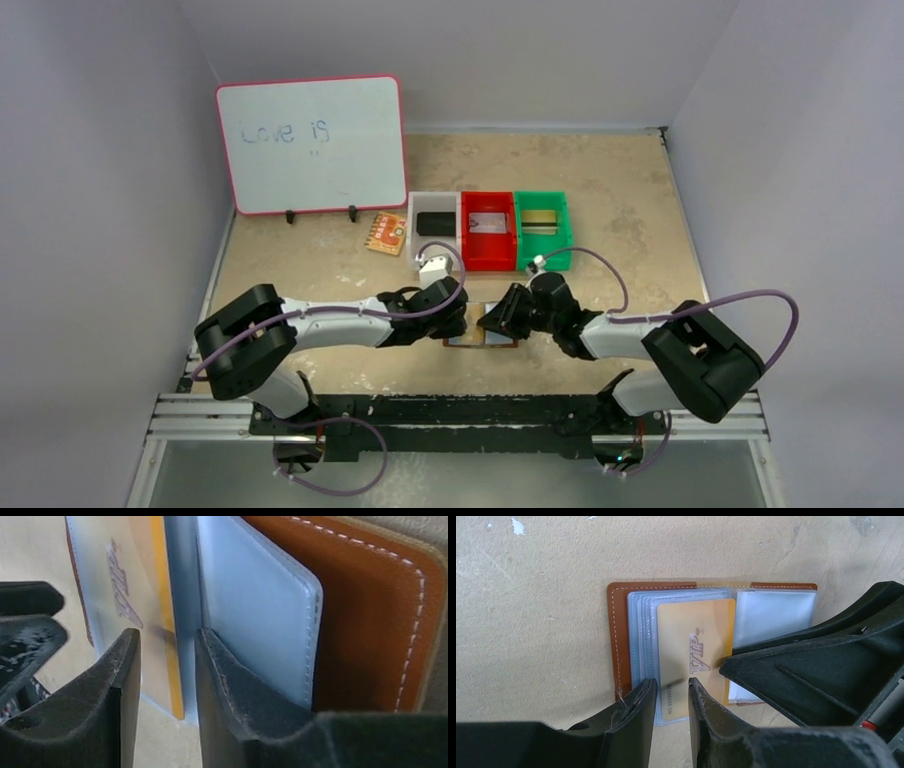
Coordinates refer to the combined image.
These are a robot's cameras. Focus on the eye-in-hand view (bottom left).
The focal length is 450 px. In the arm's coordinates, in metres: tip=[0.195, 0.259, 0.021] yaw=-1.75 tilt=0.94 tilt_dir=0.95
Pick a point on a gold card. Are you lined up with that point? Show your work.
Gold card: at (123, 572)
Going straight down, the gripper lands at: (170, 634)
Gap right in the picture ~ -0.025 m
Gap up in the picture ~ 0.013 m
Picture right, in the arm's axes = (cos(yaw), sin(yaw)) = (cos(-1.75), sin(-1.75)) = (-0.178, -0.984)
Picture up, in the arm's axes = (-sin(yaw), cos(yaw)) = (0.984, -0.178)
Move = gap right * picture right + gap up * picture up = -0.025 * (-0.178, -0.984) + 0.013 * (0.984, -0.178) = (0.017, 0.022) m
New position = tip + move = (0.195, 0.259) + (0.017, 0.022) = (0.212, 0.281) m
Length of the move = sqrt(0.017**2 + 0.022**2) = 0.028 m
Lined up (within 0.02 m)? 0.028 >= 0.02, so no
